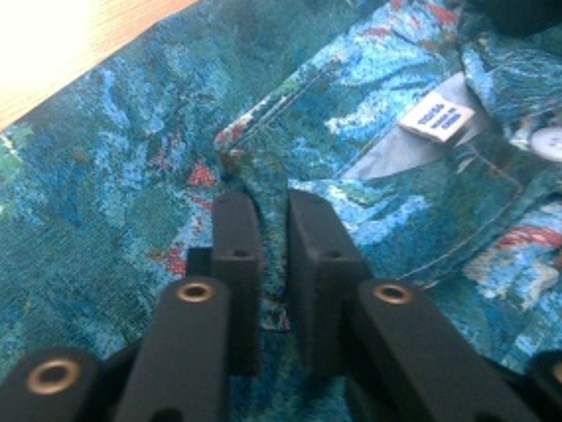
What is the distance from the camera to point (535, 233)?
0.334ft

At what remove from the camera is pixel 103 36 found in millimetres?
152

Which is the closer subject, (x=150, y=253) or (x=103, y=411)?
(x=103, y=411)

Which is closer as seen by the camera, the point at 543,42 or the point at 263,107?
the point at 263,107

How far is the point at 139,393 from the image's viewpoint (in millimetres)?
51

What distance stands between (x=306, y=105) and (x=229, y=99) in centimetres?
2.1

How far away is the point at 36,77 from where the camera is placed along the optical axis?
141mm

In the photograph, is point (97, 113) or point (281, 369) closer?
point (281, 369)

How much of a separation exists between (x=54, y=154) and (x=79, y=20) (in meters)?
0.08

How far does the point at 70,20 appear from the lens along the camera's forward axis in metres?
0.15

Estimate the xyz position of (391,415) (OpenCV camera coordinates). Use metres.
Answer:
(0.016, 0.031, 0.067)

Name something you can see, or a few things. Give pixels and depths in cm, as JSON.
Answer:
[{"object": "shirt", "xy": [56, 215], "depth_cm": 9.6}]

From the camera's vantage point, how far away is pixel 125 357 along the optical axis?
6.5 centimetres

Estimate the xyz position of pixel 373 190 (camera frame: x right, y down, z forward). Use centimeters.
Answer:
(2.2, -0.5, 10.6)

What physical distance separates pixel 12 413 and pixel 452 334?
59 mm

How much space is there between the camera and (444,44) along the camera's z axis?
0.14m

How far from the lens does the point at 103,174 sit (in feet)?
0.35

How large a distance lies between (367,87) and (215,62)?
1.81 inches
